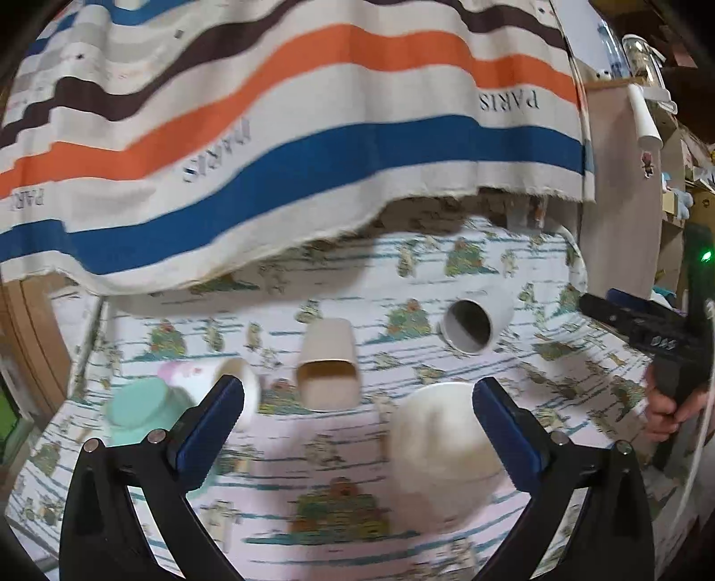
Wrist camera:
The image puts the surface at (250, 243) at a depth of 11 in.
Relative to the camera, the surface at (232, 221) sits at a depth of 10 in.
Comparing how far the surface at (532, 209) and the surface at (131, 338) are from the camera, the farther is the surface at (532, 209).
The Euclidean distance from the surface at (250, 243) to the surface at (557, 158) measures 19 in.
The distance from the camera to the surface at (359, 314) is 16 in.
